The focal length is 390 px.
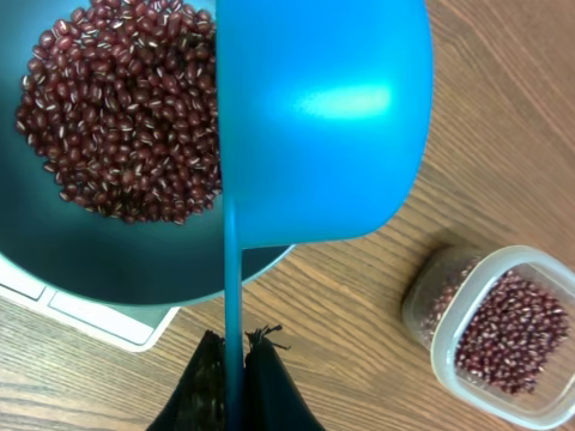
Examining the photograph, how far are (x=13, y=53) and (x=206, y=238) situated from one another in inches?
4.93

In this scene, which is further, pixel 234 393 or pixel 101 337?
pixel 101 337

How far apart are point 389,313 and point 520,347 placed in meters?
0.115

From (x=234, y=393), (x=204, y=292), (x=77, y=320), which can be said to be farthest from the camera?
(x=77, y=320)

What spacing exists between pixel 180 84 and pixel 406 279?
247mm

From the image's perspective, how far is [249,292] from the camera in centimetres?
29.1

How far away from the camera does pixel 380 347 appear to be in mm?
347

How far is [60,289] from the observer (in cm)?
14.7

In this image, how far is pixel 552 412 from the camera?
33.0 cm

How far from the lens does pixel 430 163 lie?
1.058 ft

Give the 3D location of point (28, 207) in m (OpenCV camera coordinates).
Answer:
(-0.117, -0.003, 0.164)

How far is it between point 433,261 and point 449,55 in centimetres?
16.2

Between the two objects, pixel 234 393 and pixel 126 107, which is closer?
pixel 234 393

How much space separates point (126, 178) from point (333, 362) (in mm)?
234

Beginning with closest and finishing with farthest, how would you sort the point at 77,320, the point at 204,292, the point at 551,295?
the point at 204,292, the point at 77,320, the point at 551,295

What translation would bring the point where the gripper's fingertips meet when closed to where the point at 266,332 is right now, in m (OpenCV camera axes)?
(-0.007, 0.057, 0.209)

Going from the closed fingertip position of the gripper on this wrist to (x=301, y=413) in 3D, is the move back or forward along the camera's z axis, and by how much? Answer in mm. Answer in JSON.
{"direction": "back", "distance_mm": 35}

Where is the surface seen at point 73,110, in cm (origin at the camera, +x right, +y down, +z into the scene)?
(-10.5, -5.2, 18.0)

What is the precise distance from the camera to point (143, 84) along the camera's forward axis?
0.184 m

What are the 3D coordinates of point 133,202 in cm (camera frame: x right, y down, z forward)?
(-8.1, -0.7, 19.8)

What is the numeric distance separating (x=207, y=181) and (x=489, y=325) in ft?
0.903

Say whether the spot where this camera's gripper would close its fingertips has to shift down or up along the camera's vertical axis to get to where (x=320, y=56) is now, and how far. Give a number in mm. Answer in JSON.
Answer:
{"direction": "up", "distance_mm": 71}

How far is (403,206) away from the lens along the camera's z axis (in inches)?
12.68

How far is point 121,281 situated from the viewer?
0.168 m

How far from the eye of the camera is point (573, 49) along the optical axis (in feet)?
1.146

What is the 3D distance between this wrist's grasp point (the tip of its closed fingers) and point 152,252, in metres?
0.118
